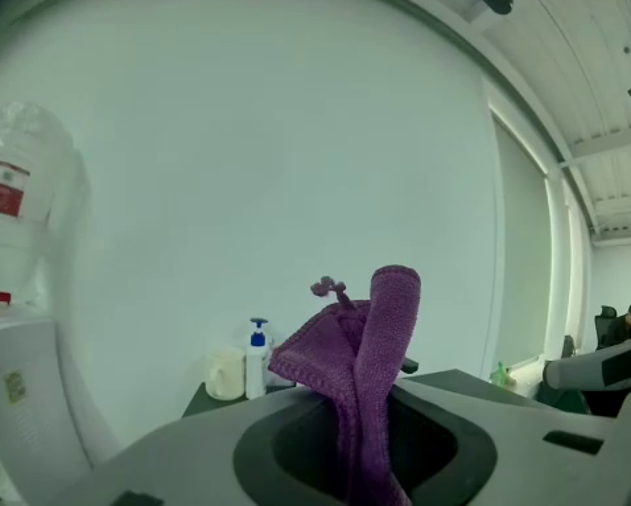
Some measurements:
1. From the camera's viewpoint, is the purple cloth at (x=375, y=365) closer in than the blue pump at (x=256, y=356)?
yep
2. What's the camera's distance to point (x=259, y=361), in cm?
40.1
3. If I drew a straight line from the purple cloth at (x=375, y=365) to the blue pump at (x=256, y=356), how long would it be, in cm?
40.1
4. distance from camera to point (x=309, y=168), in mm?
526
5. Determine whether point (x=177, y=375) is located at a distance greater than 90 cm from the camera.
nope
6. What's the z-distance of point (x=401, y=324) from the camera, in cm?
8.5
